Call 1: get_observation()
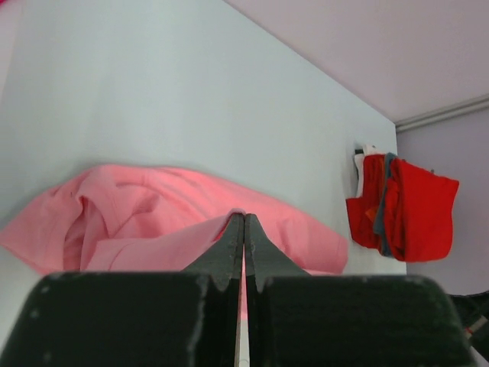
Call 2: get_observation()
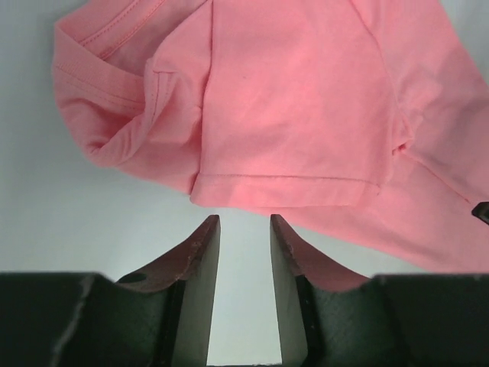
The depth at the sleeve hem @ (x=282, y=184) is 0.221 metres.
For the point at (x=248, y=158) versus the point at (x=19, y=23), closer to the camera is the point at (x=19, y=23).
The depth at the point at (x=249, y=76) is 0.183 metres.
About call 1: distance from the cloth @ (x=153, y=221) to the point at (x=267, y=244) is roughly 0.277 metres
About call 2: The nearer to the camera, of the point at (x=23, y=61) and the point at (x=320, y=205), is the point at (x=23, y=61).
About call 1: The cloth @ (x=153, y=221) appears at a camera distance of 0.351 metres.
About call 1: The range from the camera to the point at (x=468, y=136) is 0.799 metres.
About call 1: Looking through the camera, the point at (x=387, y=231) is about 0.609 metres away.
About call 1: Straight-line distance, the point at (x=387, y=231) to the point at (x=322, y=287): 0.647 metres.
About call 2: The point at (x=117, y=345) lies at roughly 0.043 metres from the camera.
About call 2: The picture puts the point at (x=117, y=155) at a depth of 0.144 metres.
